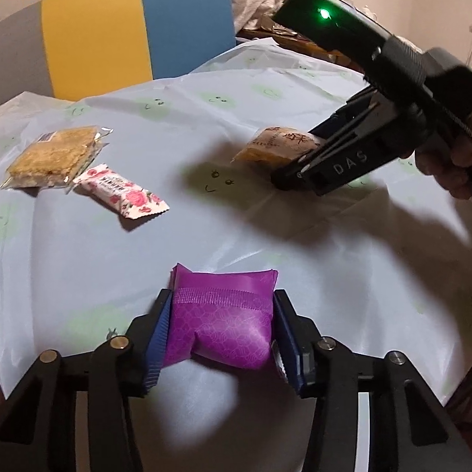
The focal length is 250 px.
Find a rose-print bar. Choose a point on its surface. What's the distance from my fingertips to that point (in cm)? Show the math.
Where the fingertips would meet: pixel (220, 293), depth ≈ 13.1 cm
Rose-print bar: pixel (121, 194), depth ≈ 16.2 cm
Ahead = object depth - fingertip depth = 16.2 - 13.1 = 3.1 cm
Right of the fingertips ≈ -6.9 cm
Down from the fingertips ≈ -5.9 cm
Straight-line distance = sqrt(ahead^2 + right^2 + down^2) = sqrt(3.1^2 + (-6.9)^2 + (-5.9)^2) = 9.6 cm
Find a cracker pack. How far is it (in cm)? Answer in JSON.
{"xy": [57, 158], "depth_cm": 18.8}
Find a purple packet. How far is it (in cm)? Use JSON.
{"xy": [222, 325], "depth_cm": 9.5}
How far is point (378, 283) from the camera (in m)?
0.138
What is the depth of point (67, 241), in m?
0.155
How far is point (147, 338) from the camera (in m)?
0.078
